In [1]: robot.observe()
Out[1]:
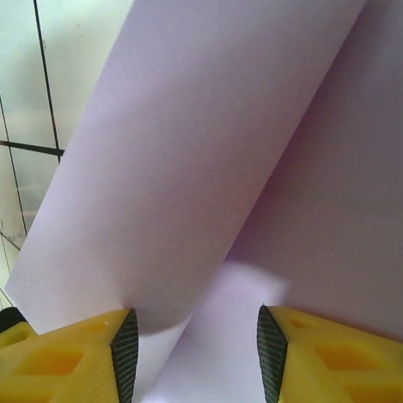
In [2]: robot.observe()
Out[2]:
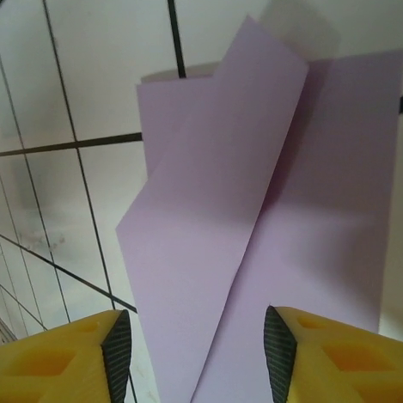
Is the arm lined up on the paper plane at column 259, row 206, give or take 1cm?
No

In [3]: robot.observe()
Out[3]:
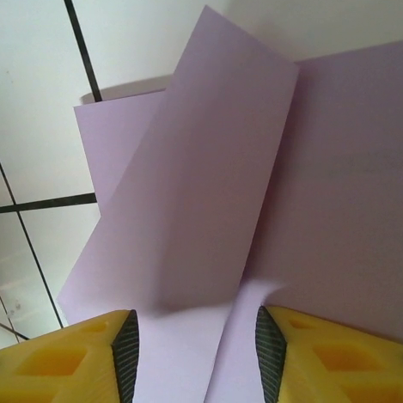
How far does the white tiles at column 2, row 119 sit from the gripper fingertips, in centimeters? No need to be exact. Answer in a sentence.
The Euclidean distance from the gripper fingertips to the white tiles at column 2, row 119 is 13cm.

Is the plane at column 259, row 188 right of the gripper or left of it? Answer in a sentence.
In the photo, the plane at column 259, row 188 is found to the right of the gripper.

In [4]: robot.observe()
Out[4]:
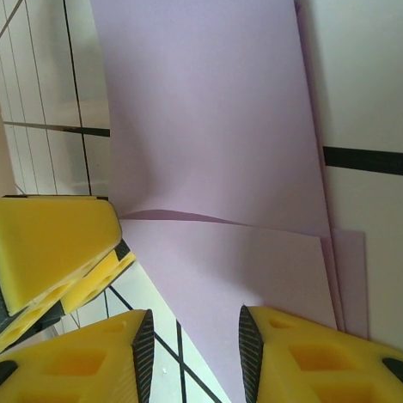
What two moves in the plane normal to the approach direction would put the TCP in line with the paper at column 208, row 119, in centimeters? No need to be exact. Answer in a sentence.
In the wrist camera view, aligning the jaws with the paper at column 208, row 119 takes a move of 0cm right and 5cm up.

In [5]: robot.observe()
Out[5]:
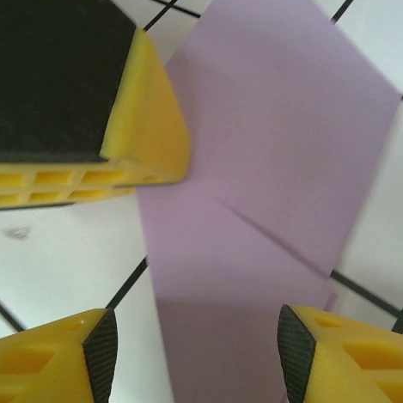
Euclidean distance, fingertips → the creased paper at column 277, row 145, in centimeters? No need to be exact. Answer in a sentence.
The gap from the gripper tips to the creased paper at column 277, row 145 is around 11cm.

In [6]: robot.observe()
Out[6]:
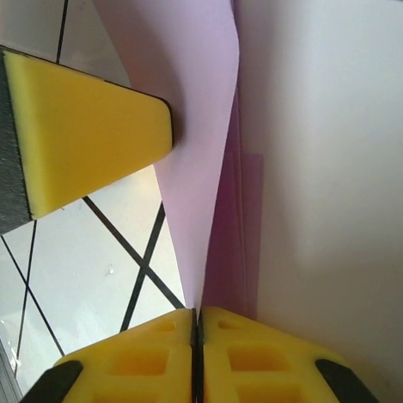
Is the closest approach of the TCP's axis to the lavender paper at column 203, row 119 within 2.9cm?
No

